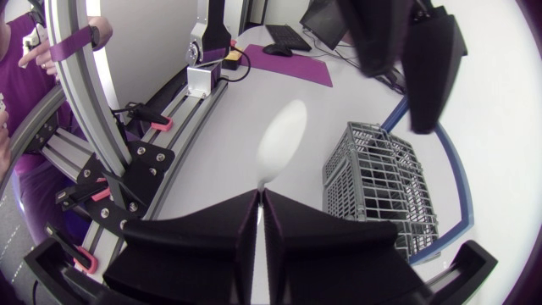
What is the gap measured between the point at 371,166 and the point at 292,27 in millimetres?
1333

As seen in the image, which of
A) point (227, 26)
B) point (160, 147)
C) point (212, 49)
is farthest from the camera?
point (227, 26)

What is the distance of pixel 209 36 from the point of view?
1.037 ft

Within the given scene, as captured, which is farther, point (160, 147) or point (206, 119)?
point (206, 119)

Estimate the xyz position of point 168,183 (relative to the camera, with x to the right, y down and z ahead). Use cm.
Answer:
(-15.0, 6.4, 27.6)

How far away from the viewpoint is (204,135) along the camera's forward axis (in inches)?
14.85

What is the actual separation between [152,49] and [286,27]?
106.4 centimetres

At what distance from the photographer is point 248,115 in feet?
1.45

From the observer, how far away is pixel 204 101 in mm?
391

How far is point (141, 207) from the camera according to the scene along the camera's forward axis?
0.21 m

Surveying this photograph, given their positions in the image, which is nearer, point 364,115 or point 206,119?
point 206,119

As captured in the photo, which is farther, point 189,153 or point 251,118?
point 251,118

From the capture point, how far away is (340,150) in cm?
31.2

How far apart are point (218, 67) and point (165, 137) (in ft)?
0.67

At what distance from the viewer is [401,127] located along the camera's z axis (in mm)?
558

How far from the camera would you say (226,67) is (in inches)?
22.86

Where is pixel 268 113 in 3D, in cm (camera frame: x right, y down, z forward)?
(1.1, -7.1, 46.0)

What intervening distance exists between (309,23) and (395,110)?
106.6cm

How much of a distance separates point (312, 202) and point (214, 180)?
0.559 feet

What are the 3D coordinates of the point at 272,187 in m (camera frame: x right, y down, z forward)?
(0.015, 0.077, 0.323)

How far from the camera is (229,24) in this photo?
2390 mm

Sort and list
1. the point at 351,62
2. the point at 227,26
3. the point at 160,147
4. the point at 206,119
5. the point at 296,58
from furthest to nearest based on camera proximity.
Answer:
the point at 227,26 → the point at 351,62 → the point at 296,58 → the point at 206,119 → the point at 160,147

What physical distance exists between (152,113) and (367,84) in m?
0.82
